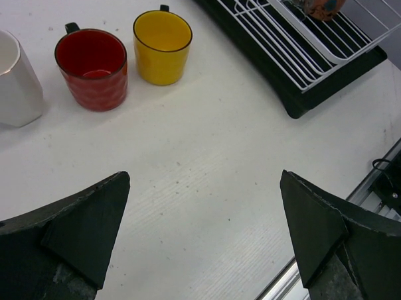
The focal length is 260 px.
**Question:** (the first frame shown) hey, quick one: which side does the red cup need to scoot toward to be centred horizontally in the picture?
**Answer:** right

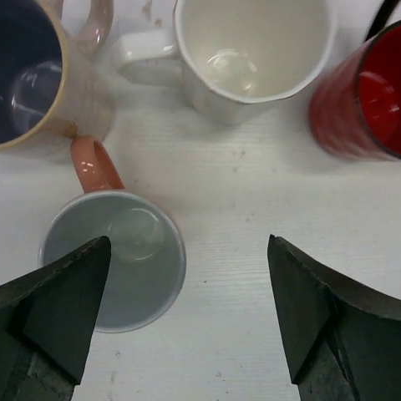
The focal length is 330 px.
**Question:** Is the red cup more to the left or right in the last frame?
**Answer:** right

